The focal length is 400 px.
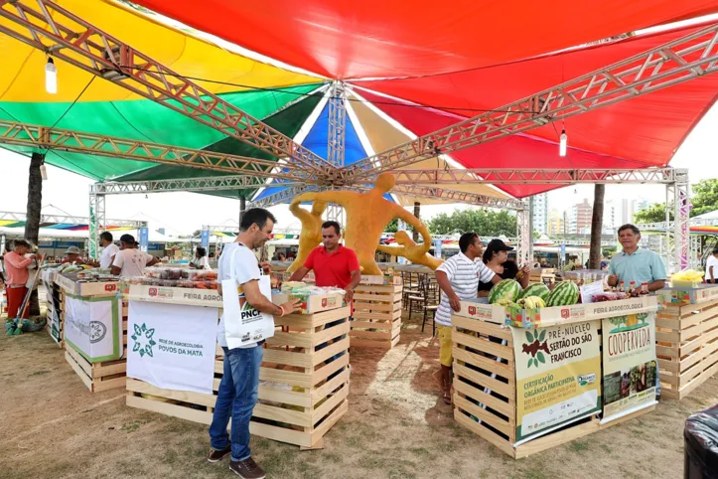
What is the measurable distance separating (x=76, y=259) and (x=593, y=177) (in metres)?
13.4

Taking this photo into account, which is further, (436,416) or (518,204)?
(518,204)

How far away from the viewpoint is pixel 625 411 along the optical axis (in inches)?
141

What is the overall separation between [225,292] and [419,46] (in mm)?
4695

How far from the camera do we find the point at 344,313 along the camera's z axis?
353 cm

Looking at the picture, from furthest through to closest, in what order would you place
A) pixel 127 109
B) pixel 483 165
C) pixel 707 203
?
1. pixel 707 203
2. pixel 483 165
3. pixel 127 109

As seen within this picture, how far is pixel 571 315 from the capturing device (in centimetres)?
311

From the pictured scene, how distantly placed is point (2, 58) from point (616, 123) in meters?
11.4

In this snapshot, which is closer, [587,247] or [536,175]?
[536,175]

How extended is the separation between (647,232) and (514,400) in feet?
62.8

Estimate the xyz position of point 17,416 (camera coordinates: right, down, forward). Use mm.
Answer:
(-3060, 1588, 3570)

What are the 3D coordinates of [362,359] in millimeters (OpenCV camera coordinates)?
(56, 1689, 5625)

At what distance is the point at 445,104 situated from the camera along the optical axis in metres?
9.16

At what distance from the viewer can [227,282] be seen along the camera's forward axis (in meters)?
2.45

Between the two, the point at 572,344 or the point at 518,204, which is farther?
the point at 518,204

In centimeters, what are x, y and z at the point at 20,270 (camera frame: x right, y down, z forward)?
(-602, 56, 709)

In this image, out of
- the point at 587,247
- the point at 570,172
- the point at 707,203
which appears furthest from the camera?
the point at 587,247

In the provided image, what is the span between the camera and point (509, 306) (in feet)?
9.64

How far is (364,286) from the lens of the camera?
6.67m

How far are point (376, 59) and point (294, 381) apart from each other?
540 cm

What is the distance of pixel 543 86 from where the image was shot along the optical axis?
24.2ft

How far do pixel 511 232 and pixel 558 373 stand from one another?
43269mm

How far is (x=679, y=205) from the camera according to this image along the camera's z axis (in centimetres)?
1109
